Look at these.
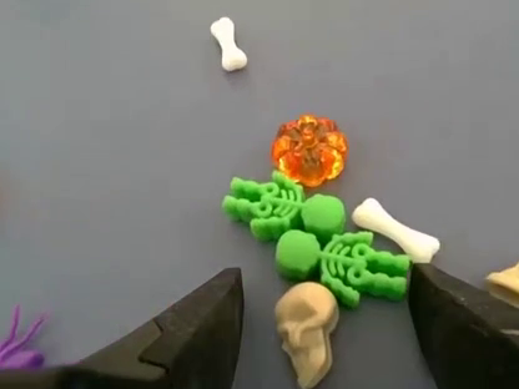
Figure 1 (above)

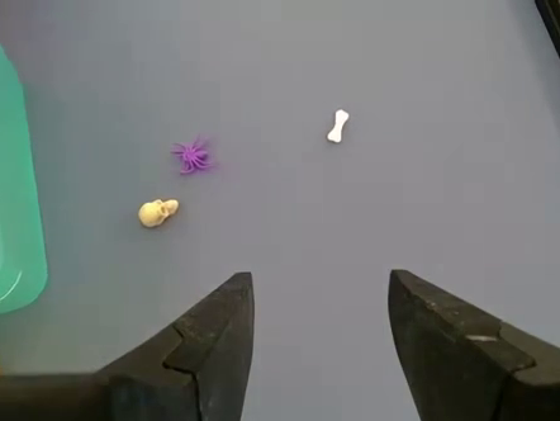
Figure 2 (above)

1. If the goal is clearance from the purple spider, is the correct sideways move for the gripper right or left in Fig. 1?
right
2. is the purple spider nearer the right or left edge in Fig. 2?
left
